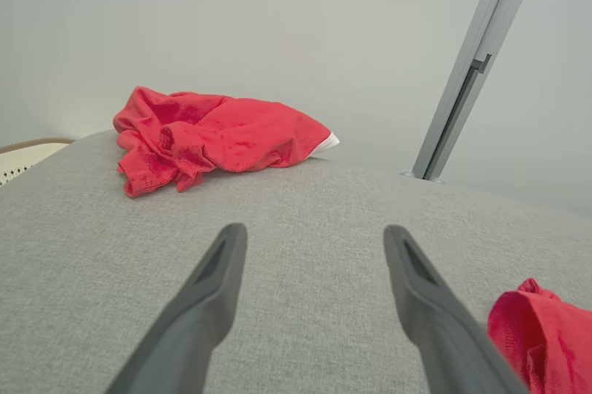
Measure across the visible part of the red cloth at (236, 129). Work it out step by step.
Physical size ≈ 22.8 cm
Edge pixels: (118, 144), (315, 120)
Size in pixels = √((315 − 118)² + (144 − 120)²) = 198 px
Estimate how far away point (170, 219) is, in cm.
30.3
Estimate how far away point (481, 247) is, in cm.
34.8
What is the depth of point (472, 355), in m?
0.07
